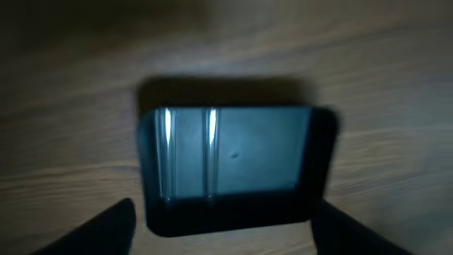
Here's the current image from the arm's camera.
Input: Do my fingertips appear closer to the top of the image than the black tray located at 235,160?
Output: No.
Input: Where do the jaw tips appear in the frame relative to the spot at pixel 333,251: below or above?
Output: Above.
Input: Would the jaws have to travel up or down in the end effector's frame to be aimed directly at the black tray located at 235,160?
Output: Down.
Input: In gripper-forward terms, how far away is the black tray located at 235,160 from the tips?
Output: 0.141 metres.
